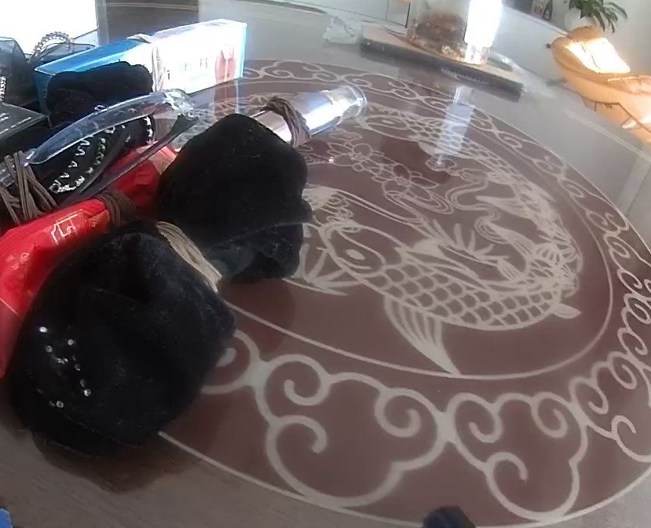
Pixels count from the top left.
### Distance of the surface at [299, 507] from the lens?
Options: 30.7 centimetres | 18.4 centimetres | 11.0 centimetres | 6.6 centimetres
11.0 centimetres

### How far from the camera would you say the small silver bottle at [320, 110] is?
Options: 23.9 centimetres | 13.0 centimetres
23.9 centimetres

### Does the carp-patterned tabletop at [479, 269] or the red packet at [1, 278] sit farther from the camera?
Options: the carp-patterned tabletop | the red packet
the carp-patterned tabletop

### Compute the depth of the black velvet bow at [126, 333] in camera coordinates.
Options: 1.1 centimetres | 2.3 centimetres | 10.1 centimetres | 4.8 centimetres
10.1 centimetres

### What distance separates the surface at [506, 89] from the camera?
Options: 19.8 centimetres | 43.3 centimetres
43.3 centimetres

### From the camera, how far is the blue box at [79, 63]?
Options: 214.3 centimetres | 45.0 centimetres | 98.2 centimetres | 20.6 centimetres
20.6 centimetres

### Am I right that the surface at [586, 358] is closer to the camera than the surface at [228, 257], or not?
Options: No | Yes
No

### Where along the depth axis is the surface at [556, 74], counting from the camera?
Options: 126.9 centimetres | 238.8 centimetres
238.8 centimetres

